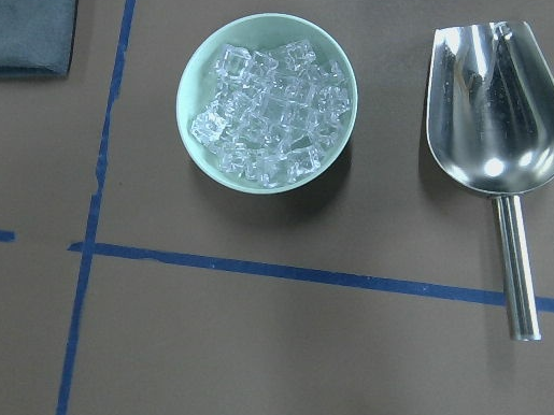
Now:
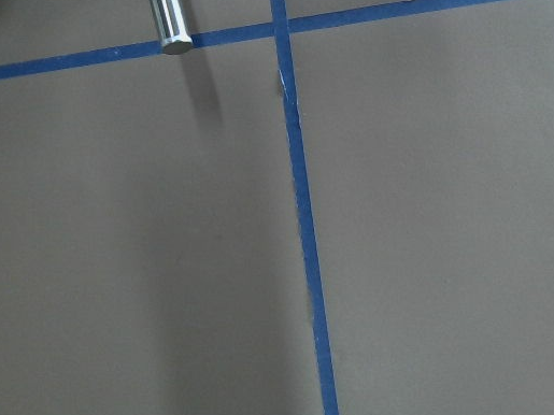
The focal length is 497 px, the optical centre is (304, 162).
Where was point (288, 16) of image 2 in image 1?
out of view
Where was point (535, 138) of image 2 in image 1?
out of view
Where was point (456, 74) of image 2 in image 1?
out of view
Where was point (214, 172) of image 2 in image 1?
out of view
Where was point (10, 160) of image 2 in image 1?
[302, 359]
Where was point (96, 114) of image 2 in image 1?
[393, 340]
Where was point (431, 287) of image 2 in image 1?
out of view
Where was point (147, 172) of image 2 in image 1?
[431, 409]
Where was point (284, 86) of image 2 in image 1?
out of view
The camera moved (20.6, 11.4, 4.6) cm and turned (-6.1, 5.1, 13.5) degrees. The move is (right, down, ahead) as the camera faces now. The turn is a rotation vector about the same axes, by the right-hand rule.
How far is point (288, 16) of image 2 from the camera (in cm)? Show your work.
In image 1: out of view, so can't triangulate
Estimated depth ~ 34.1 cm
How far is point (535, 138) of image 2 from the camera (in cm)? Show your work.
In image 1: out of view, so can't triangulate
Estimated depth ~ 32.8 cm
